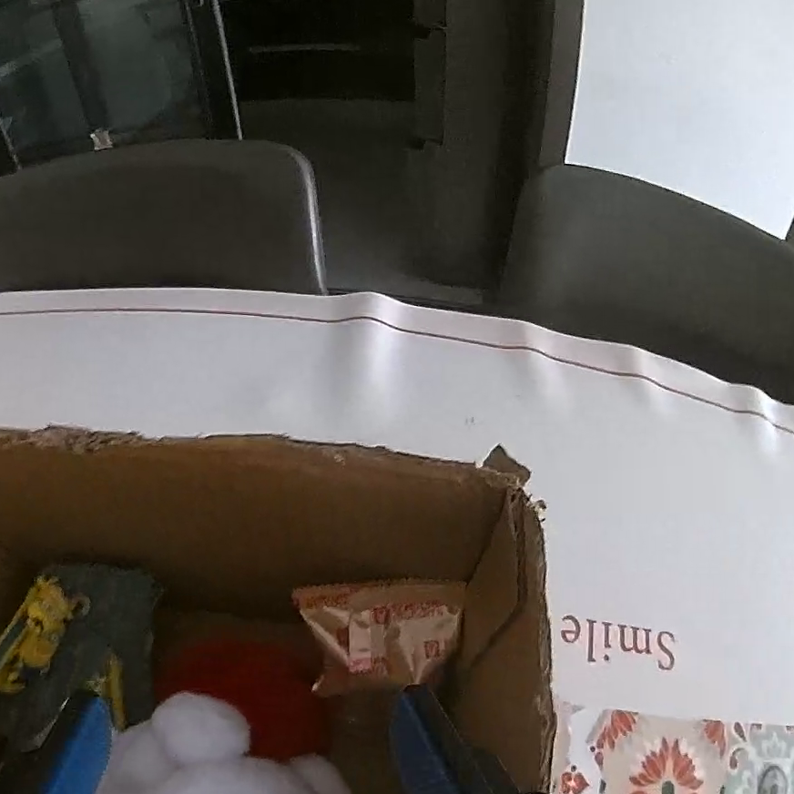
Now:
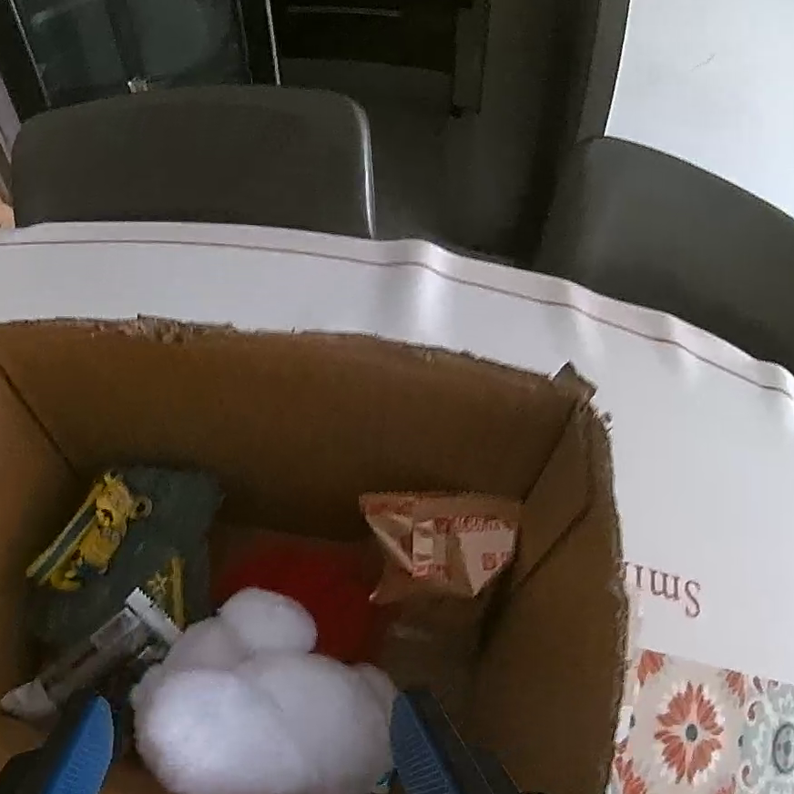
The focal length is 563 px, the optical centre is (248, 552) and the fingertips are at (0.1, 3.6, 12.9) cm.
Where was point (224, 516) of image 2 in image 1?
[169, 606]
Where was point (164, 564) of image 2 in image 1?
[102, 666]
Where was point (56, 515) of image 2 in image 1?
[0, 616]
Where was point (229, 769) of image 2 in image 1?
out of view
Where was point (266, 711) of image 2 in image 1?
out of view
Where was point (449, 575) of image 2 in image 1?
[389, 668]
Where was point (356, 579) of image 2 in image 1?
[297, 671]
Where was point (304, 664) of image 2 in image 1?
[234, 771]
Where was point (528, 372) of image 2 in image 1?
[451, 464]
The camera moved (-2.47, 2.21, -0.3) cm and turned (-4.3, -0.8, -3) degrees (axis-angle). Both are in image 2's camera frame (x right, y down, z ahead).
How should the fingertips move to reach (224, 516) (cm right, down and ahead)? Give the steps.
Same point in image 1: (169, 606)
Lens distortion: small
With the camera's turn undone = (169, 606) rotated by (4.3, 0.8, 3) degrees = (176, 560)
Parallax in x = 176 - 224 = -48 px
Pixels from centre = 176 - 248 = -72 px
Depth = (focal length × move right - pixels from centre × move ahead) / parallax = (563 × (-2.47) - (-72) × (-0.3)) / (-48) = (-1390.61 - 21.6) / (-48) = -1412.21 / (-48) = 29.4 cm
Right of the camera = (x - centre x) × depth / focal length = (224 - 248) × 29.4 / 563 = -1.3 cm
Down from the camera = (y - centre y) × depth / focal length = (516 - 552) × 29.4 / 563 = -1.9 cm
Offset = (right, down, depth) - fingertips = (-1.3, -1.9, 29.4) - (0.1, 3.6, 12.9) = (-1.4, -5.5, 16.5) cm
Between the fingers? no
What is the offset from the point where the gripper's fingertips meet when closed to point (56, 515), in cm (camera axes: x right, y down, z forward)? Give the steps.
Same point in image 1: (0, 616)
Lens distortion: too large to triangulate
Estimated depth ≈ 28.3 cm
Right of the camera ≈ -10.0 cm
Down from the camera ≈ -1.9 cm
Offset = (right, down, depth) - fingertips = (-10.0, -1.9, 28.3) - (0.1, 3.6, 12.9) = (-10.1, -5.5, 15.4) cm
Between the fingers? no
